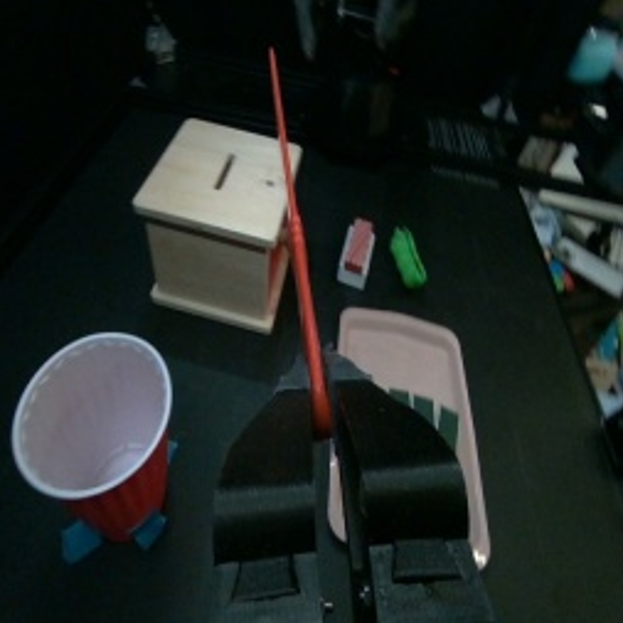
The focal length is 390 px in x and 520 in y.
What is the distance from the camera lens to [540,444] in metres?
0.426

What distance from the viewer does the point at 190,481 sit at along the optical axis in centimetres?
35.3

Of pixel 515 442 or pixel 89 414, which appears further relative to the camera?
pixel 515 442

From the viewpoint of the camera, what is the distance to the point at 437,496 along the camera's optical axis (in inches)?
2.79

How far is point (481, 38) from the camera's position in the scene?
825 mm

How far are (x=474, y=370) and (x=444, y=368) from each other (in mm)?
39

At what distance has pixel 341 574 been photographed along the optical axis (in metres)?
0.326

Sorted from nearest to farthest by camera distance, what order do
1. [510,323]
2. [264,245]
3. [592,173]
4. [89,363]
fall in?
1. [89,363]
2. [264,245]
3. [510,323]
4. [592,173]

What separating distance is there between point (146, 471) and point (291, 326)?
0.784 feet

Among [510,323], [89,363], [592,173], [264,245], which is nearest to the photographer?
[89,363]

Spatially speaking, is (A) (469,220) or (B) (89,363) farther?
(A) (469,220)

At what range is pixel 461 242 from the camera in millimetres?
617

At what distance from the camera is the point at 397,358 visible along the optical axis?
0.467 metres

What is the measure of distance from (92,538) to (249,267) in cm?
23.5

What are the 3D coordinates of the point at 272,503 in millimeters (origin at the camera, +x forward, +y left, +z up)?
(71, 7, -26)

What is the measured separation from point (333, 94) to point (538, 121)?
525mm

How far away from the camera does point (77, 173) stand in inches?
23.10

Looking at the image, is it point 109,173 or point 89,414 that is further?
point 109,173

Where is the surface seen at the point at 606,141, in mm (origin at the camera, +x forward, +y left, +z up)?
(808, -623, 269)

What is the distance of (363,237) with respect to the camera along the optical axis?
547 millimetres

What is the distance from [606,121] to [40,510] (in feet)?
3.613

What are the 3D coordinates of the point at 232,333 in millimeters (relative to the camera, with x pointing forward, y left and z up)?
(456, 93, -20)

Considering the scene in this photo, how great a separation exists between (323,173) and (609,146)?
61.8 cm
